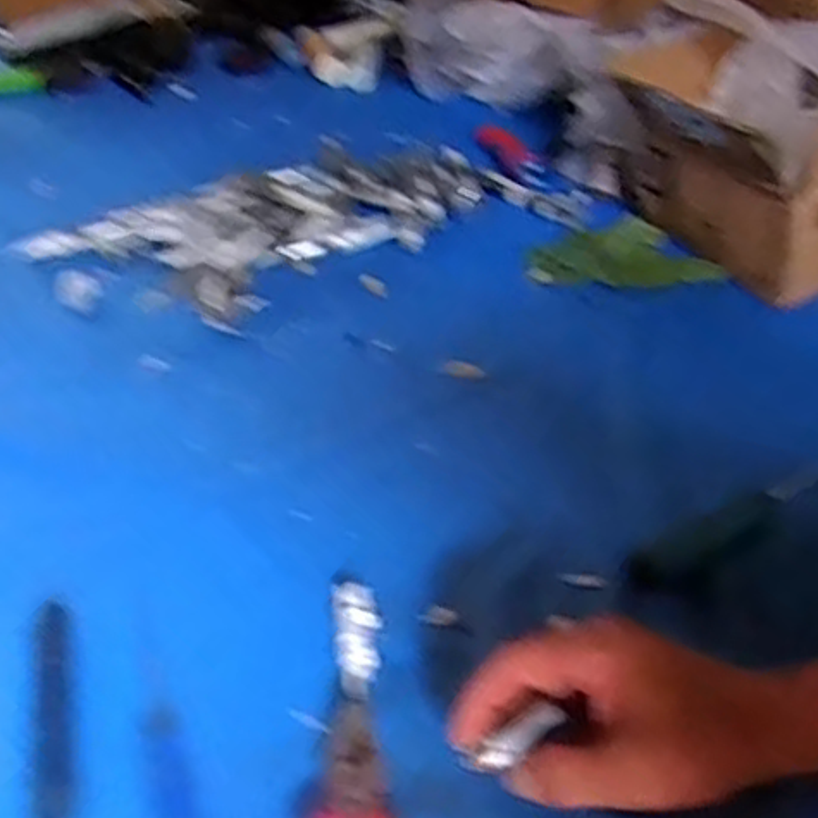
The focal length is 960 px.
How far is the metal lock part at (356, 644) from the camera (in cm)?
52.6
